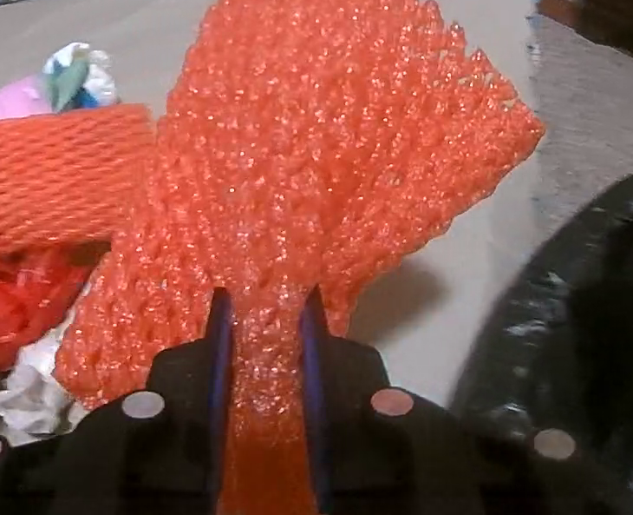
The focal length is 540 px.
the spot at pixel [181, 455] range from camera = 7 cm.
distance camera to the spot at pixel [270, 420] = 11 cm.
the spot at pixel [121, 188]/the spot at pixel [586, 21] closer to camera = The spot at pixel [121, 188].
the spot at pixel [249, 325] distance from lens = 11 cm.
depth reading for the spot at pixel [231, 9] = 13 cm.
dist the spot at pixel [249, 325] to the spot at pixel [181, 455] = 4 cm.
